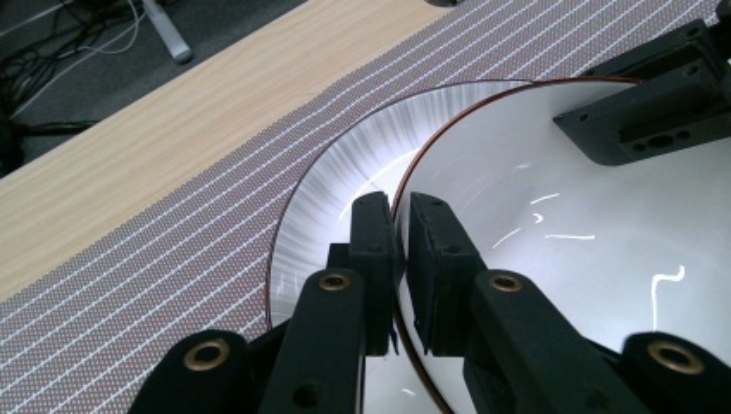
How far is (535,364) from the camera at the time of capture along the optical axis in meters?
0.050

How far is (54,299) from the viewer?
7.74 inches

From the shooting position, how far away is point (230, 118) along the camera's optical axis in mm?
248

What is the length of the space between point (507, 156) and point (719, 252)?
0.234 feet

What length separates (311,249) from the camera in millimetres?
165

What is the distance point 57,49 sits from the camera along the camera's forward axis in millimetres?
1573

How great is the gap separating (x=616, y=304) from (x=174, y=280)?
0.197 meters

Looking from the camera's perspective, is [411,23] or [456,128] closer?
[456,128]

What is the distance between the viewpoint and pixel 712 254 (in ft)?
0.390

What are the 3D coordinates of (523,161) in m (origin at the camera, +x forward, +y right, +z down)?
(0.132, 0.056, -0.016)

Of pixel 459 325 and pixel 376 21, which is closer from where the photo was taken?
pixel 459 325

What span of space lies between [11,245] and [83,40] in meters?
1.835

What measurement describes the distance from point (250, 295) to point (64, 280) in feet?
0.364

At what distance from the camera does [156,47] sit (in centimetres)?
146.3

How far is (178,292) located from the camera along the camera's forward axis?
0.611 ft

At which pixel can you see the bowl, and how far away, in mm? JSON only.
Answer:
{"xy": [559, 259], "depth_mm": 150}

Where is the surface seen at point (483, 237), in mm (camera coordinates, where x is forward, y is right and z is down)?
(150, 47, 12)

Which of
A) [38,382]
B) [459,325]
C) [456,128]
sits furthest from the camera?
[38,382]
